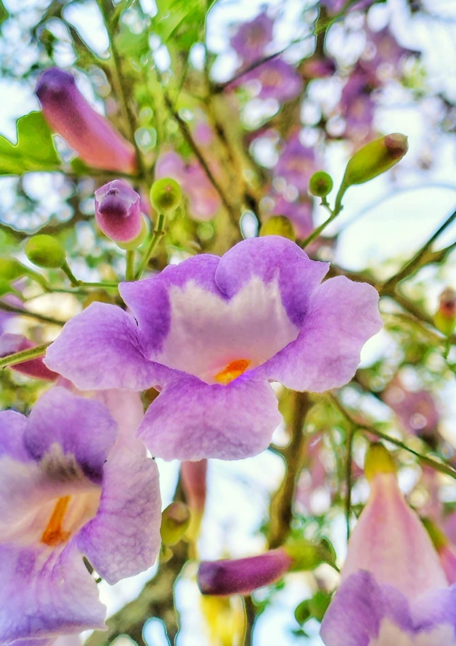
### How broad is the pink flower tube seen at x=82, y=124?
0.9 centimetres

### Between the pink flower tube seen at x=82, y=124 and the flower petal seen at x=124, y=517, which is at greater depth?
the pink flower tube

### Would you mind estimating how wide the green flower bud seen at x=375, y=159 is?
0.7 centimetres

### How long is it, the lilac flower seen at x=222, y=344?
5.4 centimetres

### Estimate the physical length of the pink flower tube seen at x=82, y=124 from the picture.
2.8 centimetres

